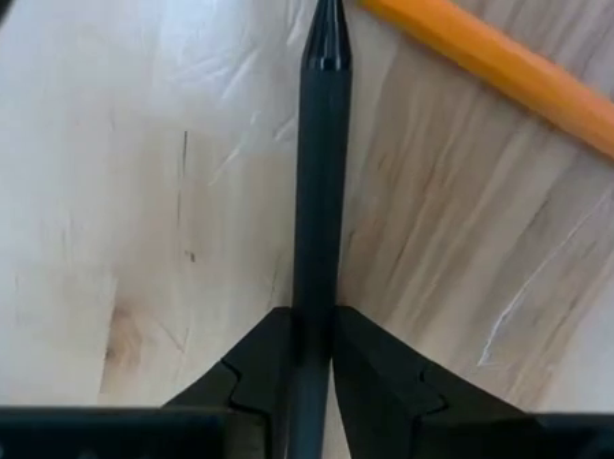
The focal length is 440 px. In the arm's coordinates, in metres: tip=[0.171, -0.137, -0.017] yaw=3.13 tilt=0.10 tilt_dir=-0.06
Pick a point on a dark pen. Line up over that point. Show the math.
Dark pen: pixel (319, 205)
Going straight down, the gripper lands at: (316, 327)
Error right in the image ≈ 0.001 m
Error up in the image ≈ 0.033 m
Image right, in the arm's axes = (cos(yaw), sin(yaw)) = (cos(3.13), sin(3.13)) = (-1.000, 0.012)
Image up, in the arm's axes = (-sin(yaw), cos(yaw)) = (-0.012, -1.000)
Move = error right × image right + error up × image up = 0.001 × (-1.000, 0.012) + 0.033 × (-0.012, -1.000) = (-0.001, -0.033) m
Goal = tip + move = (0.171, -0.137) + (-0.001, -0.033) = (0.170, -0.170) m
Length of the move = √((-0.001)² + (-0.033)²) = 0.033 m
Already lined up (within 0.02 m)? 0.033 ≥ 0.02, so no
